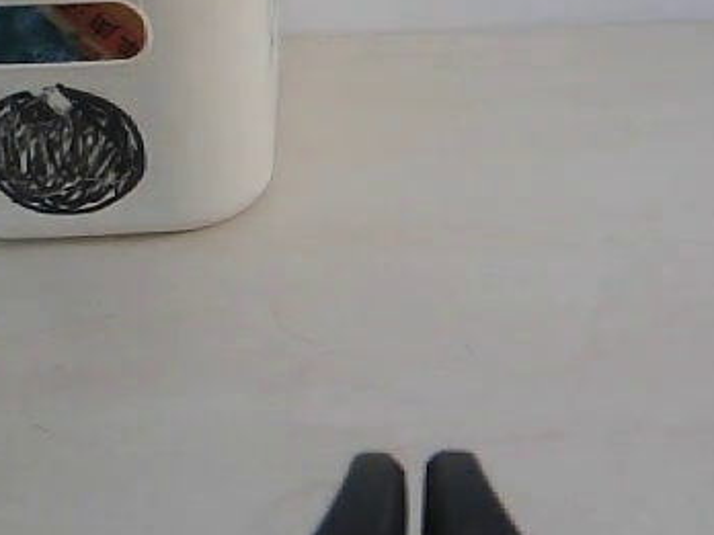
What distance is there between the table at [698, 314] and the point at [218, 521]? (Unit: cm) Around 21.5cm, point to point.
